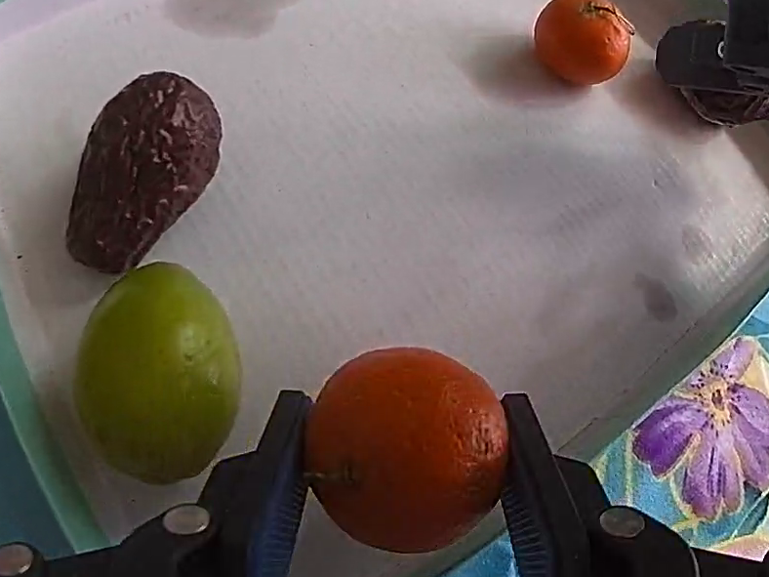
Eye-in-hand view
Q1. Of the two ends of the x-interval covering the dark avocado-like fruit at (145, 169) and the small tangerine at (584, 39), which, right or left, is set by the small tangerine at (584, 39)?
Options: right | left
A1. right

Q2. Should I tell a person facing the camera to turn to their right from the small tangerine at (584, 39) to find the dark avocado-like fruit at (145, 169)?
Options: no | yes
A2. yes

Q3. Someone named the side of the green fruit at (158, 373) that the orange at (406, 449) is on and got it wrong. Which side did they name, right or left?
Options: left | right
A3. left

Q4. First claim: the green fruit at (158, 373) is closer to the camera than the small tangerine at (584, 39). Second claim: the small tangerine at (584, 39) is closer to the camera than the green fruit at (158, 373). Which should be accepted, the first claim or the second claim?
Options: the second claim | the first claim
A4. the first claim

